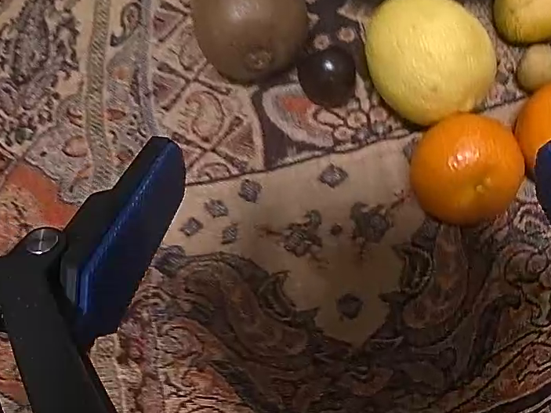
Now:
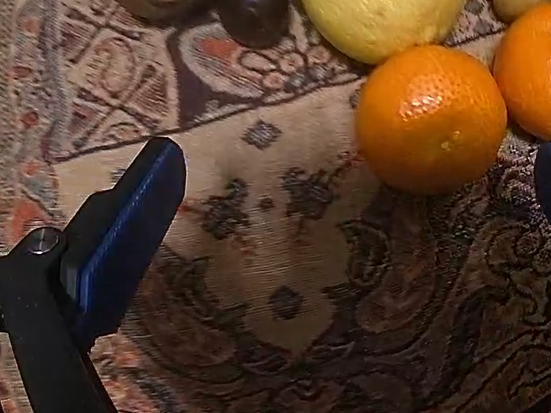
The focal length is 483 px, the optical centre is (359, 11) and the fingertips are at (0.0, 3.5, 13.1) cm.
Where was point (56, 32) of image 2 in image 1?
[147, 82]
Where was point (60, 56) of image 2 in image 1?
[153, 103]
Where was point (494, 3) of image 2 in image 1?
[518, 76]
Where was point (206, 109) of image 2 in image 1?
[287, 154]
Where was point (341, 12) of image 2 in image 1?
[405, 88]
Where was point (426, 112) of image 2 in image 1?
[467, 164]
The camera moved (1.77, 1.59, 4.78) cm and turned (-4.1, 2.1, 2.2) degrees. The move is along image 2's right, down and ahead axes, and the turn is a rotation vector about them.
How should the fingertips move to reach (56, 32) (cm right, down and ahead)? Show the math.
Match in image 1: (147, 82)
Lens distortion: too large to triangulate
Depth by eye ~ 18.7 cm
Right of the camera ~ -13.7 cm
Down from the camera ~ 0.9 cm
Offset = (right, down, depth) - fingertips = (-13.7, 0.9, 18.7) - (0.0, 3.5, 13.1) = (-13.7, -2.6, 5.6) cm
If I closed now, would that point be between the fingertips? no
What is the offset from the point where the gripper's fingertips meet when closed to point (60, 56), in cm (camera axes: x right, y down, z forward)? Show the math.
Match in image 1: (153, 103)
Lens distortion: too large to triangulate
Depth by eye ~ 18.1 cm
Right of the camera ~ -13.0 cm
Down from the camera ~ 2.0 cm
Offset = (right, down, depth) - fingertips = (-13.0, 2.0, 18.1) - (0.0, 3.5, 13.1) = (-13.0, -1.5, 5.0) cm
If I closed now, would that point be between the fingertips? no
